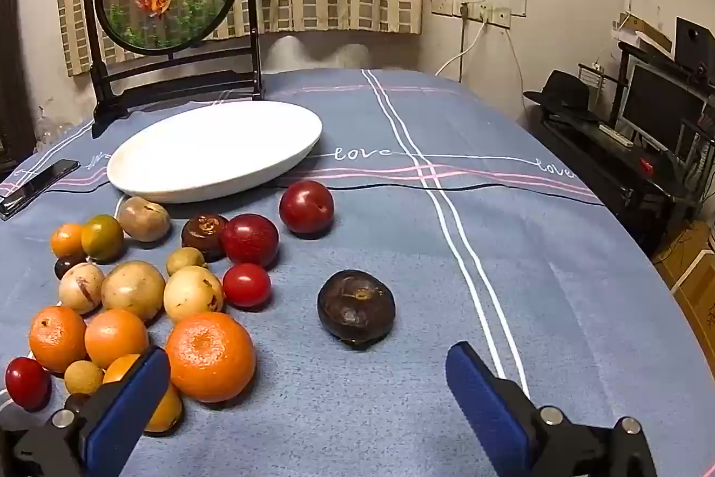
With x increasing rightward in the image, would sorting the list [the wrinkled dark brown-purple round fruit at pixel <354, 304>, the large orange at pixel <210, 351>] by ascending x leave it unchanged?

no

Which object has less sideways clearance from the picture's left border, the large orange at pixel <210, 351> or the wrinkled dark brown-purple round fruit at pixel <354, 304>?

the large orange

